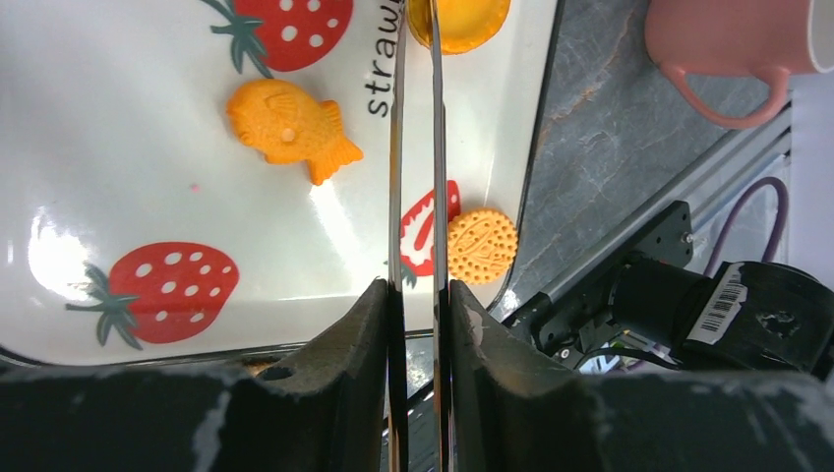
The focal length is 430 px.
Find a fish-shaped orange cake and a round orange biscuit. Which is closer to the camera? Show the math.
Fish-shaped orange cake: pixel (287, 125), depth ≈ 18.4 cm
Round orange biscuit: pixel (482, 230), depth ≈ 25.4 cm
Depths: 18.4 < 25.4
Closer: fish-shaped orange cake
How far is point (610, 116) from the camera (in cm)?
31.7
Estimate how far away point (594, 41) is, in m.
0.290
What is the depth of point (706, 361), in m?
0.271
